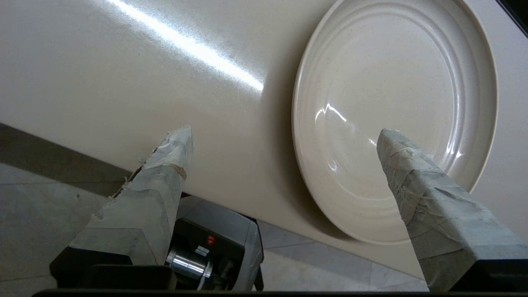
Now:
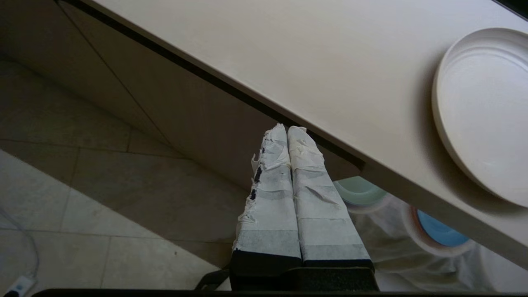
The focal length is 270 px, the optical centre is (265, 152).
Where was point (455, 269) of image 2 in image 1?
hidden
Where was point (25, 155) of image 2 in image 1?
out of view
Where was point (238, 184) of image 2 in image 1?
hidden
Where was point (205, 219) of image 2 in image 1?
hidden
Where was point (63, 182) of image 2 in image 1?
out of view
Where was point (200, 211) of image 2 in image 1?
hidden
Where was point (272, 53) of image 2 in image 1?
out of view
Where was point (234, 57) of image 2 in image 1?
out of view
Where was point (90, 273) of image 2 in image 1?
out of view
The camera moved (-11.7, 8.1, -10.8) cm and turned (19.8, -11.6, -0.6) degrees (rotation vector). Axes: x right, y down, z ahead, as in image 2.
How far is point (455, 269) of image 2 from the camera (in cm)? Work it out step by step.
Same point in image 1: hidden, so can't triangulate
Depth by eye ≈ 73.0 cm
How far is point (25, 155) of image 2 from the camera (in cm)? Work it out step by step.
Same point in image 1: out of view, so can't triangulate
Depth by eye ≈ 103.2 cm
